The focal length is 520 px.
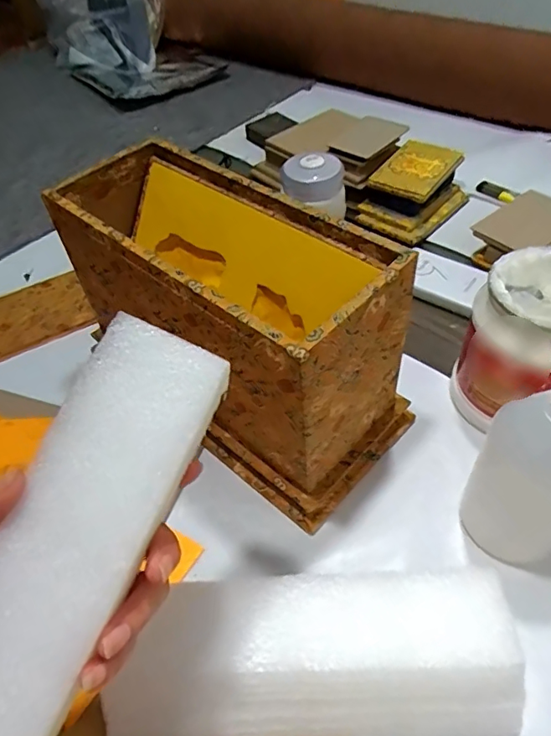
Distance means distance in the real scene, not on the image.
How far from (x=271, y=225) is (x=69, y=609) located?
0.31m

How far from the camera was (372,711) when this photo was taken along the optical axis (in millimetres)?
337

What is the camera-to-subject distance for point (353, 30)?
36.44 inches

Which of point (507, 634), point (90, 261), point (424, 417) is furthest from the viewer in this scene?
point (424, 417)

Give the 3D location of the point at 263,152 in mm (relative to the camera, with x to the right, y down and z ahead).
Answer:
(-19, -328, 801)

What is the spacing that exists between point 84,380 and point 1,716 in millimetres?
139

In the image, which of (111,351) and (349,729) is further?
(349,729)

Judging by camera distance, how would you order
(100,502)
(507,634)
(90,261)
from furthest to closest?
(90,261)
(507,634)
(100,502)

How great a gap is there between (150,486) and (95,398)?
4.8 cm

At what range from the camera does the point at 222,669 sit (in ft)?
1.10

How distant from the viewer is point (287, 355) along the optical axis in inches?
12.33

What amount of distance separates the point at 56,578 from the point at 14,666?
0.116 ft

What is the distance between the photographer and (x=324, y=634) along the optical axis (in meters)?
0.34

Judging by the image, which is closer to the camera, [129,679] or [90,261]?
[129,679]

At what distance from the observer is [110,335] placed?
250 mm

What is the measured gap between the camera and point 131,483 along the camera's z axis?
0.777 feet

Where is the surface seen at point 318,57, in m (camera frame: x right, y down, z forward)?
(0.080, -0.575, 0.972)

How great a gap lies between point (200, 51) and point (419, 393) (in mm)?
1031

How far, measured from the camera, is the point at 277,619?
0.35m

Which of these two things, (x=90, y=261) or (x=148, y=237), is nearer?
(x=90, y=261)

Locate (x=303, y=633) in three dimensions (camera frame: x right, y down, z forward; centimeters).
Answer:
(1.8, 17.4, 34.4)

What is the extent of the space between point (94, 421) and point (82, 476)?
25mm

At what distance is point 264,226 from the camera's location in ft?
1.42
